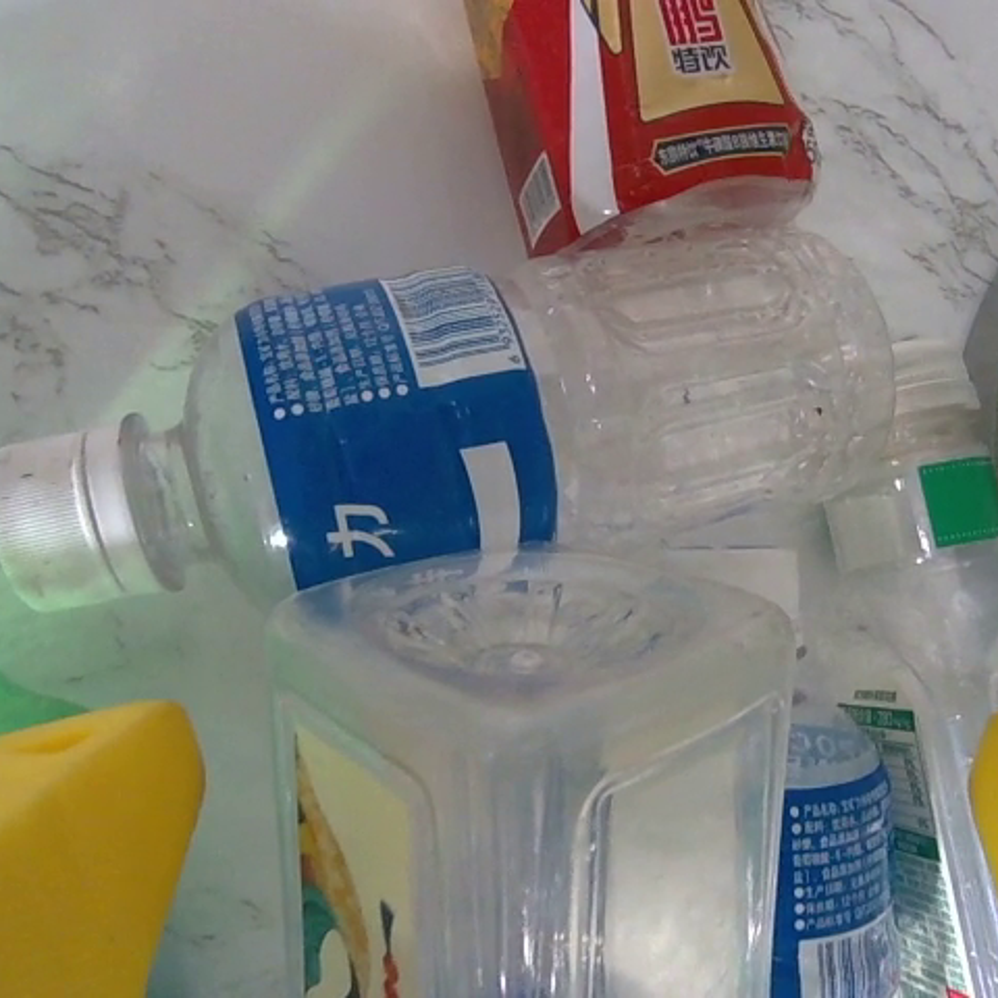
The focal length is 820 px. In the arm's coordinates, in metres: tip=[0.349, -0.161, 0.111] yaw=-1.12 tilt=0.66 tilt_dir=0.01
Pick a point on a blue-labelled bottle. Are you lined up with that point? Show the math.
Blue-labelled bottle: at (537, 414)
Spot straight below the gripper: (452, 652)
Error right in the picture: about 0.004 m
Error up in the picture: about 0.046 m
Picture right, in the arm's axes = (cos(yaw), sin(yaw)) = (cos(-1.12), sin(-1.12)) = (0.436, -0.900)
Picture up, in the arm's axes = (-sin(yaw), cos(yaw)) = (0.900, 0.436)
Move = error right * picture right + error up * picture up = 0.004 * (0.436, -0.900) + 0.046 * (0.900, 0.436) = (0.043, 0.016) m
New position = tip + move = (0.349, -0.161) + (0.043, 0.016) = (0.392, -0.145) m
Length of the move = sqrt(0.043^2 + 0.016^2) = 0.046 m
Lined up (within 0.02 m)? 0.046 >= 0.02, so no
